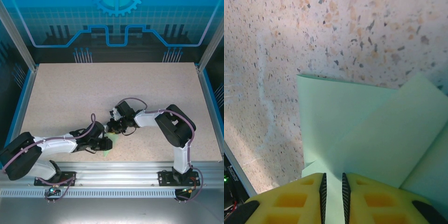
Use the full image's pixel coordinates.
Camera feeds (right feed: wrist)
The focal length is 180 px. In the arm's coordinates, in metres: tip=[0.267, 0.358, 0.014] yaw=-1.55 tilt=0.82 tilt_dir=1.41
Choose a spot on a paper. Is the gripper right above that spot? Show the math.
Paper: at (378, 135)
Where the gripper would land: (344, 175)
Error right in the picture: about 0.020 m
Error up in the picture: about 0.031 m
Picture right, in the arm's axes = (cos(yaw), sin(yaw)) = (cos(-1.55), sin(-1.55)) = (0.021, -1.000)
Picture up, in the arm's axes = (-sin(yaw), cos(yaw)) = (1.000, 0.021)
Move = error right * picture right + error up * picture up = 0.020 * (0.021, -1.000) + 0.031 * (1.000, 0.021) = (0.031, -0.019) m
New position = tip + move = (0.267, 0.358) + (0.031, -0.019) = (0.298, 0.339) m
Distance to move = sqrt(0.031^2 + (-0.019)^2) = 0.036 m
Lined up (within 0.02 m)? 0.036 >= 0.02, so no
